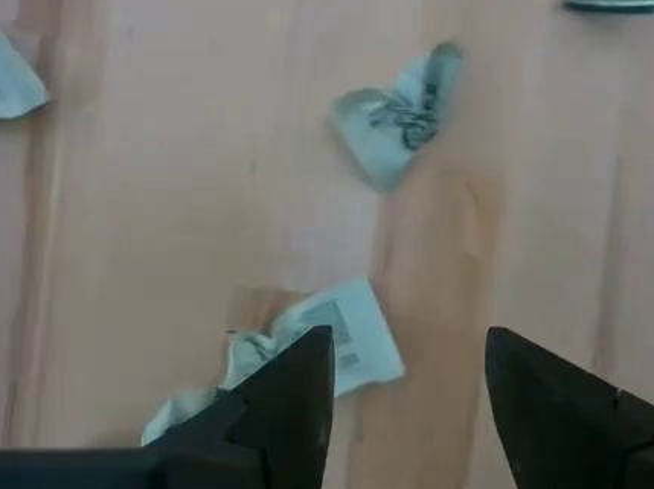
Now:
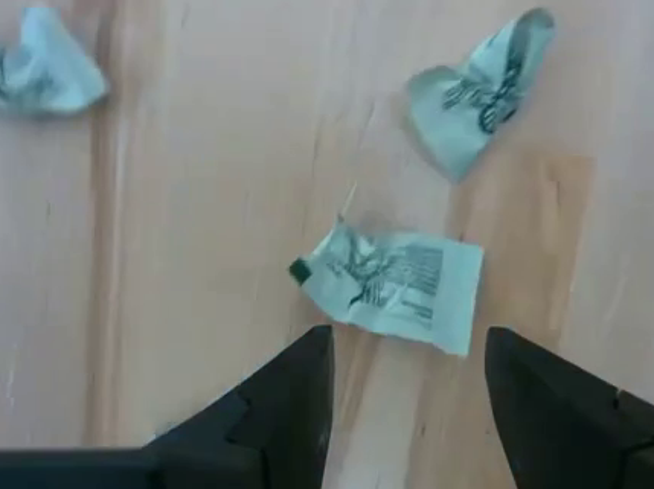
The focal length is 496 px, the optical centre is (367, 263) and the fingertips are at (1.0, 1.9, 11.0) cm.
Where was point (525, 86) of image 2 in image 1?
[441, 109]
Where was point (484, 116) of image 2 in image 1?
[407, 135]
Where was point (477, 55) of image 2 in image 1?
[400, 80]
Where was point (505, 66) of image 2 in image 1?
[422, 91]
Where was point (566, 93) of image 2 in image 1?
[477, 118]
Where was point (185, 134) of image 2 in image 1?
[124, 144]
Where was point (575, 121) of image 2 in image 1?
[487, 142]
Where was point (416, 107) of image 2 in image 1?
[345, 125]
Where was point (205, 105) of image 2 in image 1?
[144, 118]
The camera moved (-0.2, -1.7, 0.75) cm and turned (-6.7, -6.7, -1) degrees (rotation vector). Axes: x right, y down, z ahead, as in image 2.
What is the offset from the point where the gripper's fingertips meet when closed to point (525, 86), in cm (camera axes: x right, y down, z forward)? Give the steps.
In image 1: (441, 109)
Lens distortion: small
Without the rotation = (441, 109) rotated by (6.7, 6.7, 1) degrees = (510, 40)
Disparity in y = 40 - 86 = -46 px
Pixels from centre = 40 - 263 = -223 px
Depth = (focal length × move down - pixels from centre × move ahead) / disparity = (496 × (-1.7) - (-223) × 0.75) / (-46) = (-843.2 - (-167.25)) / (-46) = -675.95 / (-46) = 14.7 cm
Right of the camera = (x - centre x) × depth / focal length = (525 - 367) × 14.7 / 496 = 4.7 cm
Down from the camera = (y - centre y) × depth / focal length = (86 - 263) × 14.7 / 496 = -5.2 cm
From the fingertips = (right, down, depth) - fingertips = (4.7, -5.2, 14.7) - (1.0, 1.9, 11.0) = (3.7, -7.1, 3.7) cm
Between the fingers? no
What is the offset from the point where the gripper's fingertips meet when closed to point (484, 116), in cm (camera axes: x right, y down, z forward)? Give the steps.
In image 1: (407, 135)
Lens distortion: small
Without the rotation = (407, 135) rotated by (6.7, 6.7, 1) degrees = (472, 69)
Disparity in y = 69 - 116 = -47 px
Pixels from centre = 69 - 263 = -194 px
Depth = (focal length × move down - pixels from centre × move ahead) / disparity = (496 × (-1.7) - (-194) × 0.75) / (-47) = (-843.2 - (-145.5)) / (-47) = -697.7 / (-47) = 14.8 cm
Right of the camera = (x - centre x) × depth / focal length = (484 - 367) × 14.8 / 496 = 3.5 cm
Down from the camera = (y - centre y) × depth / focal length = (116 - 263) × 14.8 / 496 = -4.4 cm
From the fingertips = (right, down, depth) - fingertips = (3.5, -4.4, 14.8) - (1.0, 1.9, 11.0) = (2.5, -6.3, 3.8) cm
Between the fingers? no
